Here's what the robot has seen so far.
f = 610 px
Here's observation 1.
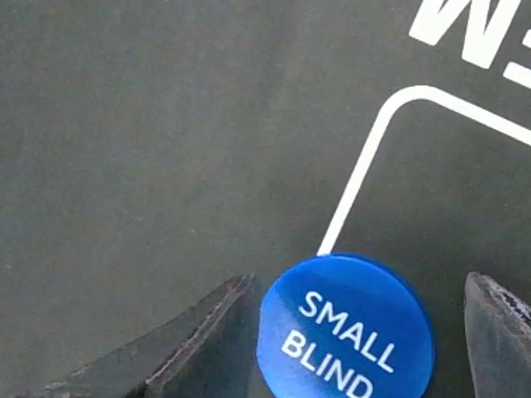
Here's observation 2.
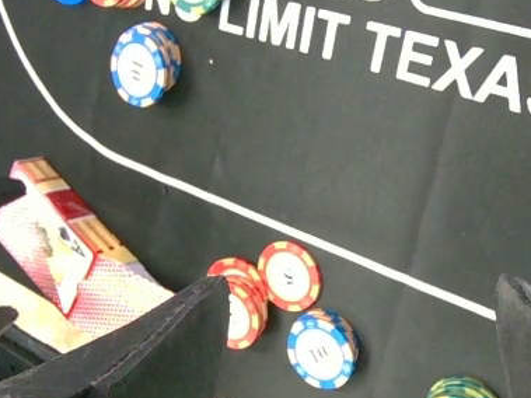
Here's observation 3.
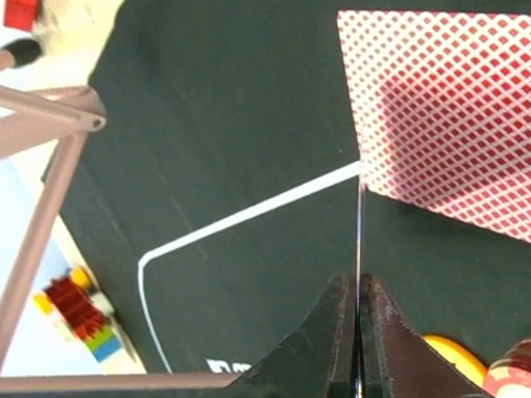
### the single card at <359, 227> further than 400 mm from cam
no

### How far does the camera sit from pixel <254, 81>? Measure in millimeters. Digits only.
251

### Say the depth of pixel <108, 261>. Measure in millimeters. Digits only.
618

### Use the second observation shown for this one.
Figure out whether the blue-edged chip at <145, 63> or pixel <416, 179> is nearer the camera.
pixel <416, 179>

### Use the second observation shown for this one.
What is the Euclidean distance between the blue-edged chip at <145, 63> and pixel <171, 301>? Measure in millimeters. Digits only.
243

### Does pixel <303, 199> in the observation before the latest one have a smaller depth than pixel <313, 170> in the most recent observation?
no

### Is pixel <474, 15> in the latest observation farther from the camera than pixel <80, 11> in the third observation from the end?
no

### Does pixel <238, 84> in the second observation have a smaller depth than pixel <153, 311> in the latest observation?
yes

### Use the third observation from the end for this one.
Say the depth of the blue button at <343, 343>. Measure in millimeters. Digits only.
156

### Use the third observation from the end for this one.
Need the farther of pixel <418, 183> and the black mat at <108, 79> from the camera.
black mat at <108, 79>

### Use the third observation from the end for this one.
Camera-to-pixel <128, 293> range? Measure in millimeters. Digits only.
188

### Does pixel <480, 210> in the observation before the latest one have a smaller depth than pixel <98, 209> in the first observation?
no

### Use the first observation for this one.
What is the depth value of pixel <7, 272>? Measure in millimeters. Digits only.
206

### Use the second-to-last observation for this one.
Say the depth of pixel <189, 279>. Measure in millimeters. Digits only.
385

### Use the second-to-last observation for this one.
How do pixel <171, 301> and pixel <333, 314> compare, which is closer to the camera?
pixel <171, 301>

